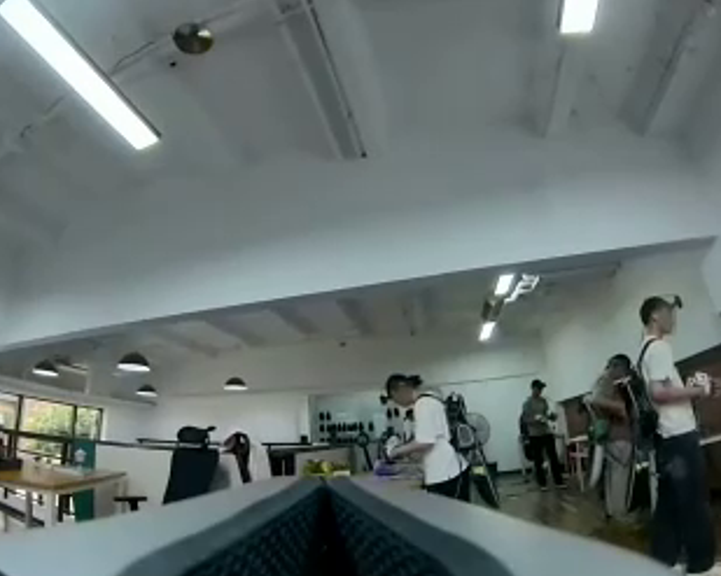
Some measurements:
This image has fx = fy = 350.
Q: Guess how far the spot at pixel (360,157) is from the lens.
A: 9.9 ft
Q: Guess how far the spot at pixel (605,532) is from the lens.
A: 7.8 ft
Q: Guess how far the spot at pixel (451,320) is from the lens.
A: 18.6 ft
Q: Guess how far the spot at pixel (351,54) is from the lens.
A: 7.0 ft
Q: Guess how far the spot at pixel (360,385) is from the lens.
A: 16.9 ft
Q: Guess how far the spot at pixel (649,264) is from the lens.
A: 10.9 ft
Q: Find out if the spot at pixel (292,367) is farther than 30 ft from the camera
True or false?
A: False
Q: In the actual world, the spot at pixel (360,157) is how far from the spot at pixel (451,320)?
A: 11.4 ft
